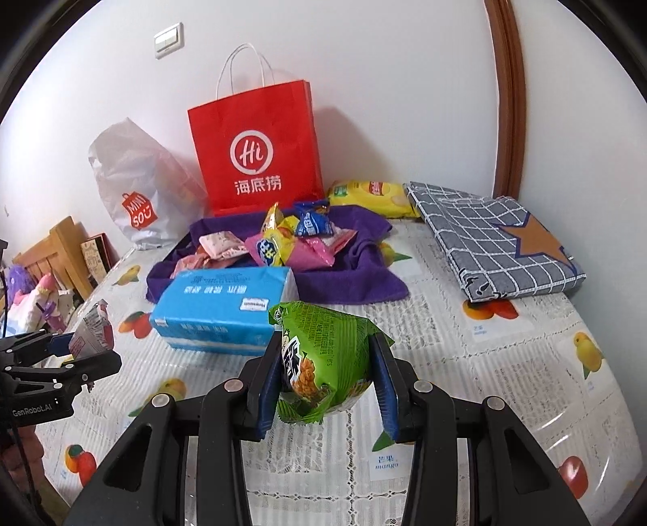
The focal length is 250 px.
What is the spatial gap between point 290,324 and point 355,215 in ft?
1.160

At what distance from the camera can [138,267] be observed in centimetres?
41.9

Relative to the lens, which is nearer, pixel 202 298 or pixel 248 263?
pixel 202 298

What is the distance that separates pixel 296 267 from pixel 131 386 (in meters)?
0.265

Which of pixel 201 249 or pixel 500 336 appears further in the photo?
pixel 201 249

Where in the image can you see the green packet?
(324, 356)

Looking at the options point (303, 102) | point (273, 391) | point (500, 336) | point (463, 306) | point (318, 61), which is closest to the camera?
point (273, 391)

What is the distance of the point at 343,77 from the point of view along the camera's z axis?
1.338ft

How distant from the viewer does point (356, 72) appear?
1.307 feet

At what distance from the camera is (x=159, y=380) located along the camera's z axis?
0.217 meters

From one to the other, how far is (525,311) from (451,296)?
110 mm

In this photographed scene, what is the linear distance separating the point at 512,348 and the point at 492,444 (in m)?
0.231

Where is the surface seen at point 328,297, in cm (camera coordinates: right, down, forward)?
(-0.1, 2.6, 29.7)

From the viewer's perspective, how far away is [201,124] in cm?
35.6

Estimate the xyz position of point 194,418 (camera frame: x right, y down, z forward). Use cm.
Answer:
(-4.2, 4.5, 6.1)

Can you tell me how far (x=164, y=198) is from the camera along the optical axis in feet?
1.345

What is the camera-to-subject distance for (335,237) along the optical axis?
348 millimetres

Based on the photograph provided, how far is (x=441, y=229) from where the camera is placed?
1.113 feet
